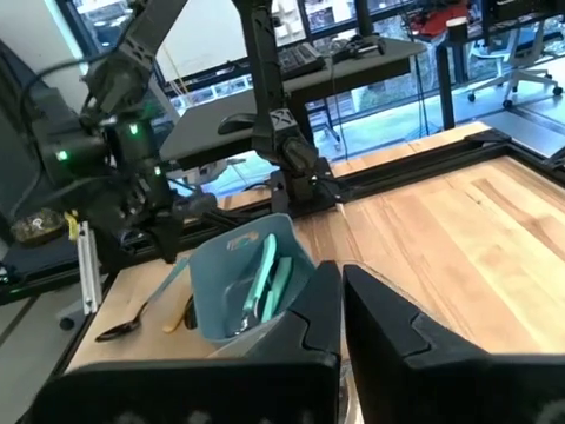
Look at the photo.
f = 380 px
- Now find how far the spot at pixel (546, 55) is from the spot at pixel (556, 132).
(A) 1274 mm
(B) 2280 mm
- (A) 1274 mm
- Depth of the spot at pixel (219, 25) from the viewer?
(A) 1732 mm
(B) 4717 mm
(C) 1050 mm
(D) 2859 mm
- (D) 2859 mm
- camera to the spot at pixel (546, 55) distance pls
(A) 3171 mm
(B) 5119 mm
- (A) 3171 mm
- What is the depth separation between the spot at pixel (540, 264) and the spot at pixel (556, 132), the farther of the two?
(A) 1970 mm
(B) 6626 mm
(C) 3613 mm
- (A) 1970 mm
